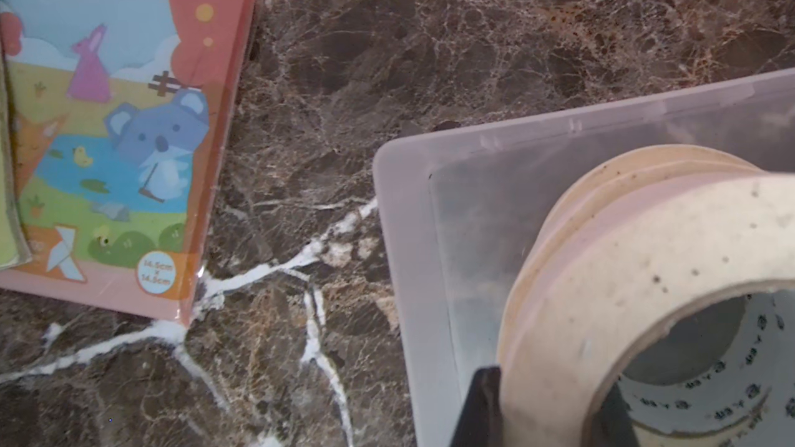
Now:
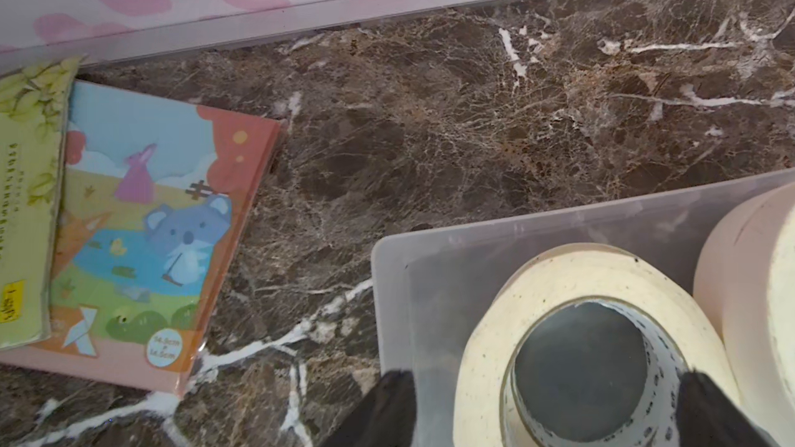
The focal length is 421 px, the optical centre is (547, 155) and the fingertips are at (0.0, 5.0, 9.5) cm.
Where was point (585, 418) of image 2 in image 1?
[662, 358]
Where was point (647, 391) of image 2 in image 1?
[745, 331]
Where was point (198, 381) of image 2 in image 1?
[204, 308]
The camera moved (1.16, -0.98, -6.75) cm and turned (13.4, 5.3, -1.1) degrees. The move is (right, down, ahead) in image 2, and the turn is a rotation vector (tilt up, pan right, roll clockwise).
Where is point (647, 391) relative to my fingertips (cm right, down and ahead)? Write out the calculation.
Same point in image 1: (745, 331)
Lens distortion: small
Without the rotation = (745, 331) rotated by (-13.4, -5.3, 1.1) degrees = (718, 455)
Disparity in x = 718 - 647 = 71 px
Pixels from centre = 718 - 547 = 171 px
Depth = (focal length * move right - pixels from centre * move ahead) / disparity = (421 * 1.16 - 171 * (-6.75)) / 71 = (488.36 - (-1154.25)) / 71 = 1642.61 / 71 = 23.1 cm
Right of the camera: about 5.5 cm
Down from the camera: about 12.1 cm
From the fingertips = (right, down, depth) - fingertips = (5.5, 12.1, 23.1) - (0.0, 5.0, 9.5) = (5.5, 7.1, 13.6) cm
Between the fingers? no
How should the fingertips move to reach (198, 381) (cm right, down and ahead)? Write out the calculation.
Same point in image 1: (204, 308)
Lens distortion: small
Without the rotation = (204, 308) rotated by (-13.4, -5.3, 1.1) degrees = (76, 445)
Disparity in x = 76 - 198 = -122 px
Pixels from centre = 76 - 547 = -471 px
Depth = (focal length * move right - pixels from centre * move ahead) / disparity = (421 * 1.16 - (-471) * (-6.75)) / (-122) = (488.36 - 3179.25) / (-122) = -2690.89 / (-122) = 22.1 cm
Right of the camera: about -18.4 cm
Down from the camera: about 11.2 cm
From the fingertips = (right, down, depth) - fingertips = (-18.4, 11.2, 22.1) - (0.0, 5.0, 9.5) = (-18.4, 6.2, 12.6) cm
Between the fingers? no
